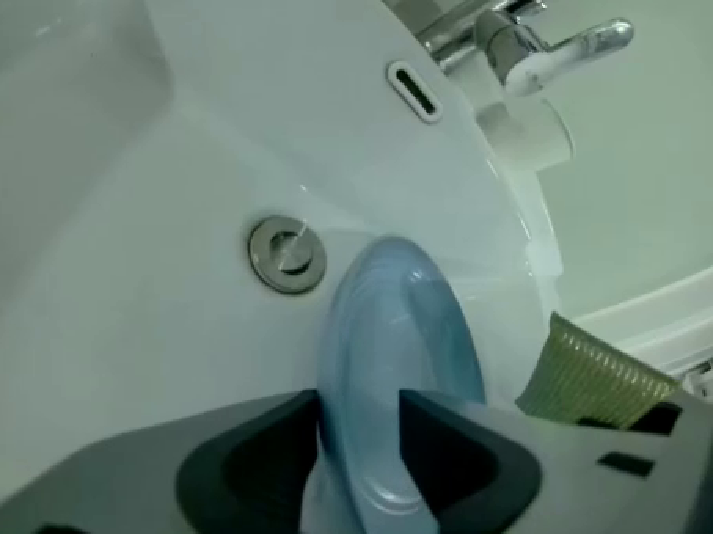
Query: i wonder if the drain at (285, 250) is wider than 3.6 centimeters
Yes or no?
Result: yes
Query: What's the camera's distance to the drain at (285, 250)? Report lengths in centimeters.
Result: 17.2 centimeters
